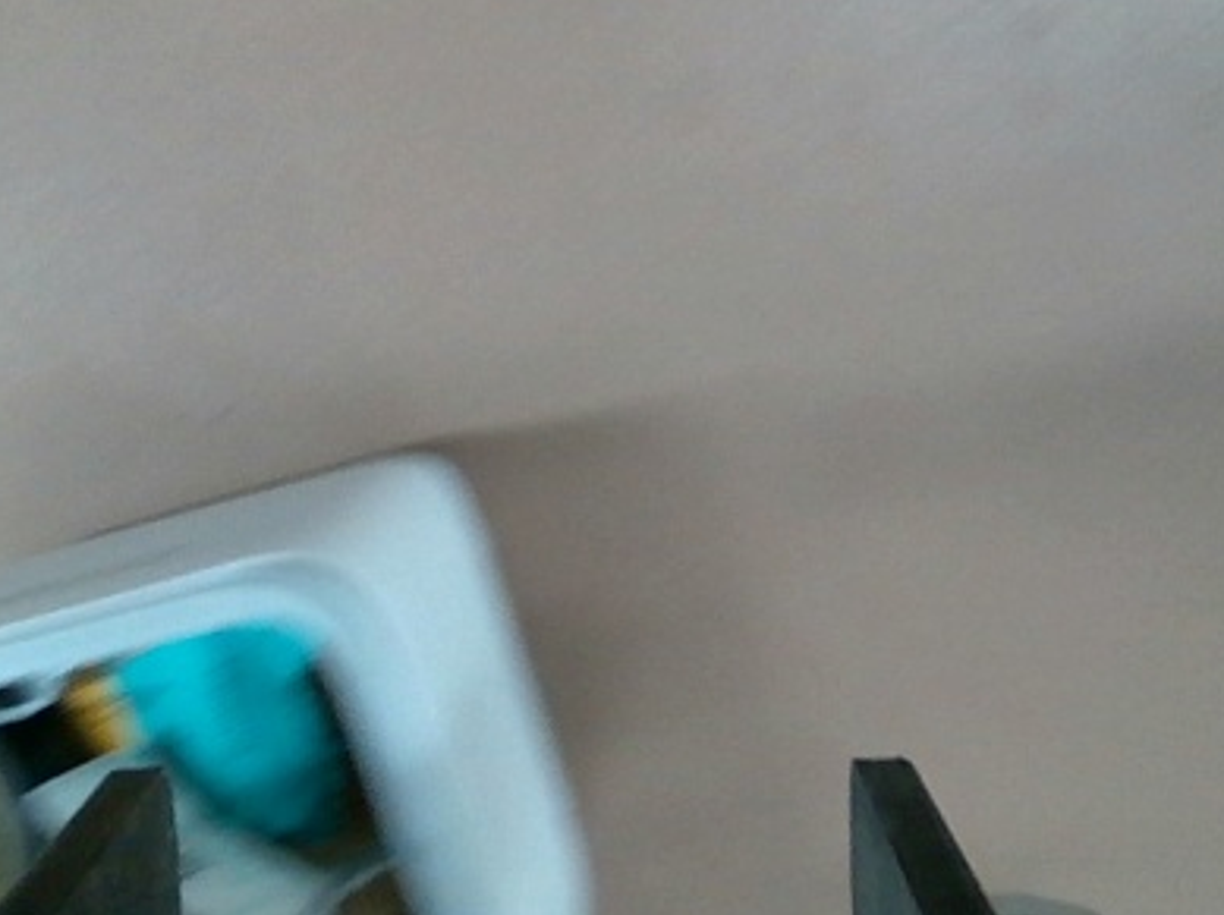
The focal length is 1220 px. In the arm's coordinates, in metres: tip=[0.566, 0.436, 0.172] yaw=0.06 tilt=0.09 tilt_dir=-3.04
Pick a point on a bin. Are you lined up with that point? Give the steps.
Bin: at (369, 561)
Going straight down, the gripper lands at: (603, 500)
Error right in the image ≈ -0.036 m
Error up in the image ≈ 0.012 m (as if seen from straight overhead; perspective puts the point's pixel below the landing spot)
Image right, in the arm's axes = (cos(yaw), sin(yaw)) = (cos(0.06), sin(0.06)) = (0.998, 0.060)
Image up, in the arm's axes = (-sin(yaw), cos(yaw)) = (-0.060, 0.998)
Move = error right · image right + error up · image up = -0.036 · (0.998, 0.060) + 0.012 · (-0.060, 0.998) = (-0.037, 0.010) m
New position = tip + move = (0.566, 0.436) + (-0.037, 0.010) = (0.529, 0.446) m
Distance to move = √((-0.037)² + 0.010²) = 0.038 m
Lined up (within 0.02 m)? 0.038 ≥ 0.02, so no
